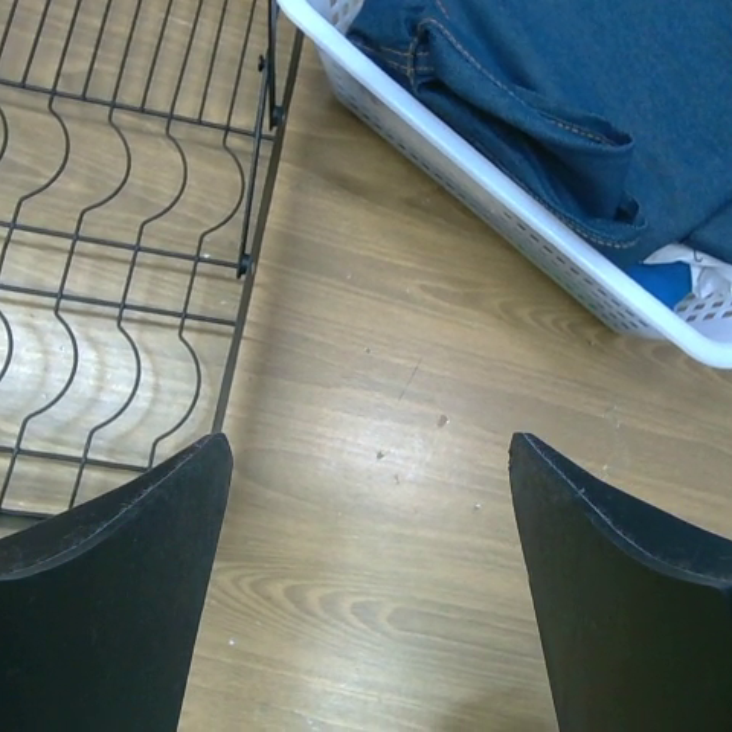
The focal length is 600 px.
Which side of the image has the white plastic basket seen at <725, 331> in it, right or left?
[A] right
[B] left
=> A
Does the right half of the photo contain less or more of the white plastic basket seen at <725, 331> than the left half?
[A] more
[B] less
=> A
